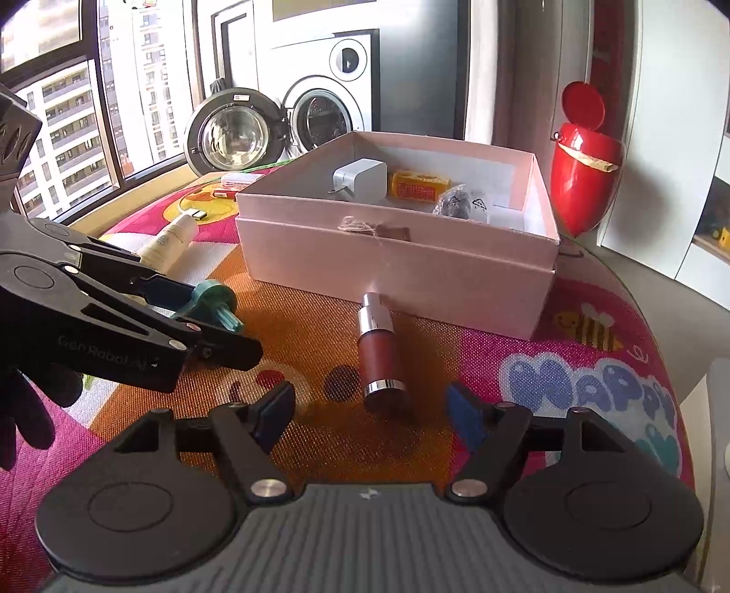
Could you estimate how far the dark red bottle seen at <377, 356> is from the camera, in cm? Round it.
About 16 centimetres
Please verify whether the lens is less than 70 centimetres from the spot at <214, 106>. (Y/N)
N
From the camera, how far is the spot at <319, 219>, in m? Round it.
About 0.19 metres
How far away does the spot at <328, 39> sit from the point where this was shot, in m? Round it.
About 1.06 metres
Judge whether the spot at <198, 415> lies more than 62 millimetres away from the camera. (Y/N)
Y
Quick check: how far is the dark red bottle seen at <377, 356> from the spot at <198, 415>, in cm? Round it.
About 10 centimetres
